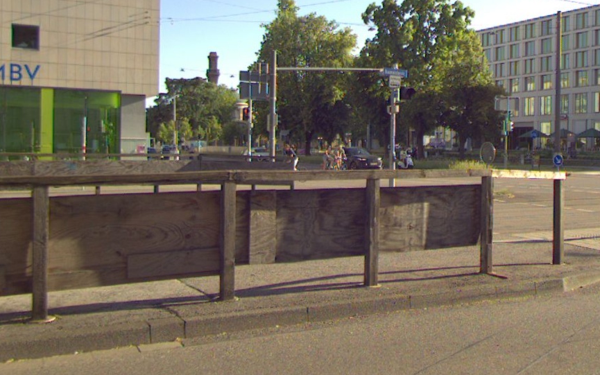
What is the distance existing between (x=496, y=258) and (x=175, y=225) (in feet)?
12.8

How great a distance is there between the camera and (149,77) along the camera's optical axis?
39682mm

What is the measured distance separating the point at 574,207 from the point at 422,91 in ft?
156

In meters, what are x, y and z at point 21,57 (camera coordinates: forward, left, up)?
(36.94, 14.43, 6.61)

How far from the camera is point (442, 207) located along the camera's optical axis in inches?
271

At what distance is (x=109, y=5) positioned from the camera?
38531 millimetres

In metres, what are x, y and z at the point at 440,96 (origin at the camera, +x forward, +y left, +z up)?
(60.69, -12.75, 7.94)

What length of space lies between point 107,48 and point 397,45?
34.0 meters

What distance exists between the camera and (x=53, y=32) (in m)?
37.5

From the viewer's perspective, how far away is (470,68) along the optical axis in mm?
56431

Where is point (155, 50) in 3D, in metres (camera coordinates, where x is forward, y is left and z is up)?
(39.74, 8.22, 7.58)

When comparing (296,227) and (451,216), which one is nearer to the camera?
(296,227)

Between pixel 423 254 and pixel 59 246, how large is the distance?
4.42 m

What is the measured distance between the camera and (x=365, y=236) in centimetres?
645

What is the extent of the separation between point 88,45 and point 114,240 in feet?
115

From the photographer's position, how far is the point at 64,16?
124 ft

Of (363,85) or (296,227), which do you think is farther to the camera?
(363,85)

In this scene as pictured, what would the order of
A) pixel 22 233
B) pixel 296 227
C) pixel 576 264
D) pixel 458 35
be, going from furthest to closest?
pixel 458 35, pixel 576 264, pixel 296 227, pixel 22 233

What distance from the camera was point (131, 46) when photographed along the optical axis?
128 ft

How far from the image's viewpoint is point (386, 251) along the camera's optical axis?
8.25 m

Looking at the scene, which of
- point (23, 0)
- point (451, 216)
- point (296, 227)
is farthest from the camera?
point (23, 0)

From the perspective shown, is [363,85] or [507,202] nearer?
[507,202]

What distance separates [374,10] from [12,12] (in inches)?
1406
